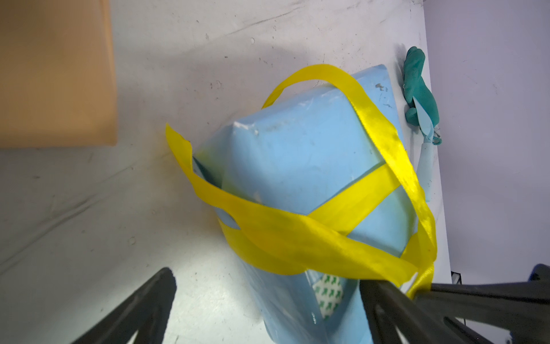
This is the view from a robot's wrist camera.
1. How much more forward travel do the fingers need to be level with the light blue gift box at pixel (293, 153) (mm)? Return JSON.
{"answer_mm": 12}
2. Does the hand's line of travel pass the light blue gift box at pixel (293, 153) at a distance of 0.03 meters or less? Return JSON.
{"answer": false}
